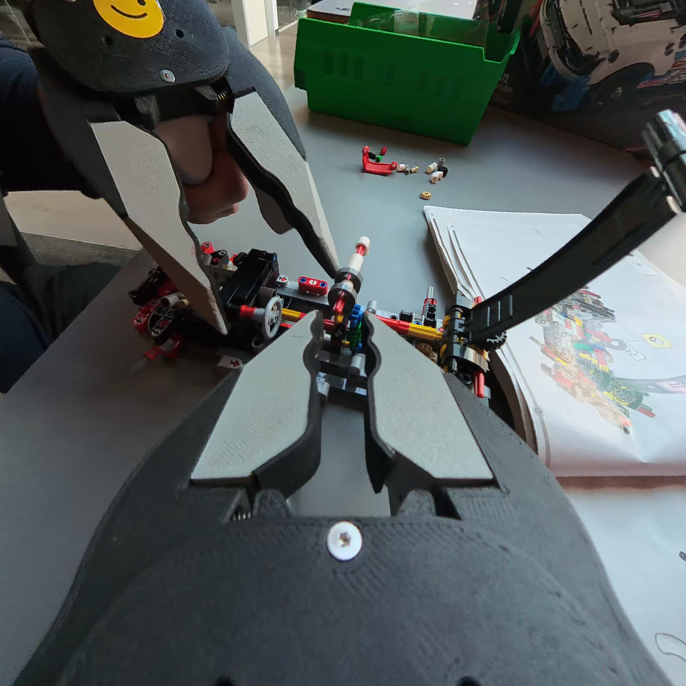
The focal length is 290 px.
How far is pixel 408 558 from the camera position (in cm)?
4.8

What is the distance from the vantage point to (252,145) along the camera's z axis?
146 millimetres

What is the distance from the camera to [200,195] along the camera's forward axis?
17.9 centimetres

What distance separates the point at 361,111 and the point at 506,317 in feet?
1.54

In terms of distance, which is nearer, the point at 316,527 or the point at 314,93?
the point at 316,527

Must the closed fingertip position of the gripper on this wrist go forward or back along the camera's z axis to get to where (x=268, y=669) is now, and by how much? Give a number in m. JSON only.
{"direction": "back", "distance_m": 0.115}

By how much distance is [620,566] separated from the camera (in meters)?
0.14

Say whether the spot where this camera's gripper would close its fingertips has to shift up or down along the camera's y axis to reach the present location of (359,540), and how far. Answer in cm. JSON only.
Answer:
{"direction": "down", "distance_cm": 4.9}

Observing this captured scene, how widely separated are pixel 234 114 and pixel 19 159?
24.6 cm

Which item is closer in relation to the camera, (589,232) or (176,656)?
(176,656)

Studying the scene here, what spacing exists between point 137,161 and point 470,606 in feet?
0.60

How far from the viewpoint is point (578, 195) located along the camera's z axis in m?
0.37

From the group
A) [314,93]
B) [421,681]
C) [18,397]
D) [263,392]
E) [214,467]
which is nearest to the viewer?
[421,681]

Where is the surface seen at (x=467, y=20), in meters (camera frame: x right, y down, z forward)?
(0.201, -0.518, 0.463)

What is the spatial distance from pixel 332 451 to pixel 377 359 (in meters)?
0.09

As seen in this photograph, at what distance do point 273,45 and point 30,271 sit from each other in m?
5.12

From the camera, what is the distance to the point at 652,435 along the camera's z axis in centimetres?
15.8

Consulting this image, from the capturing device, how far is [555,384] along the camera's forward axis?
174mm

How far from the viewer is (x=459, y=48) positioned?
1.148 ft

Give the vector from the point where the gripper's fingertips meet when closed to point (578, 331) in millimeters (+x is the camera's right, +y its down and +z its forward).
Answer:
(172, 5, 57)

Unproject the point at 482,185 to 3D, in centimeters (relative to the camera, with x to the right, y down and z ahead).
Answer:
(17.7, -20.0, 36.5)

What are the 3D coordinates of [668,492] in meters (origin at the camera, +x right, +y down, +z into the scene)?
(0.181, 0.083, 0.160)

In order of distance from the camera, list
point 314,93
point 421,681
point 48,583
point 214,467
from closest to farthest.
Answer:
point 421,681, point 214,467, point 48,583, point 314,93

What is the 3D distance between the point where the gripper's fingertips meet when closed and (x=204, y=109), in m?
0.13

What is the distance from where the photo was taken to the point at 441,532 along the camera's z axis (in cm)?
5.1

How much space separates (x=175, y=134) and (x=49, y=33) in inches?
1.92
